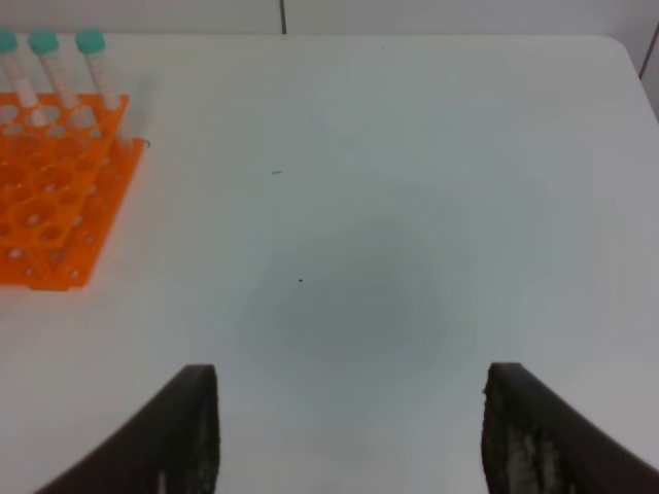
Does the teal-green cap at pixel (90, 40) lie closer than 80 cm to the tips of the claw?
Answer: Yep.
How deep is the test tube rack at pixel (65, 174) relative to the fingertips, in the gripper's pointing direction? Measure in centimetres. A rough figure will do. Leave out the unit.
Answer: 35
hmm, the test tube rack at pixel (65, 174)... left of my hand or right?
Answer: left
